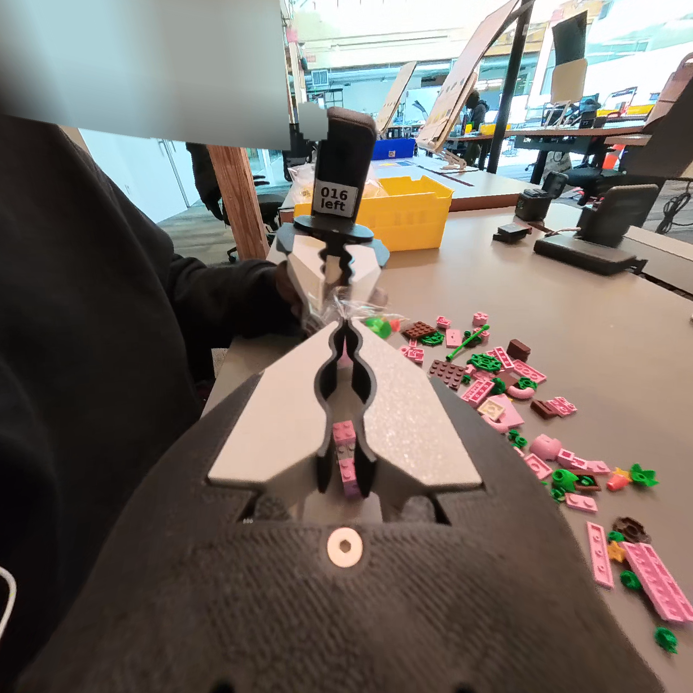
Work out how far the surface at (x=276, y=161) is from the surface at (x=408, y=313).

It comes to 5611 millimeters.

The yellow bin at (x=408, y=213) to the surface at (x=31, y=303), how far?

I get 504 millimeters.

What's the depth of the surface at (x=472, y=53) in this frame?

The depth is 1053 millimeters.

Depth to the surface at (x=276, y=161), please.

The camera is 4907 millimeters from the surface at (x=276, y=161).

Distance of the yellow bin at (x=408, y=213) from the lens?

That's 521 millimeters.

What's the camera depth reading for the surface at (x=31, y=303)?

Its depth is about 186 millimeters.

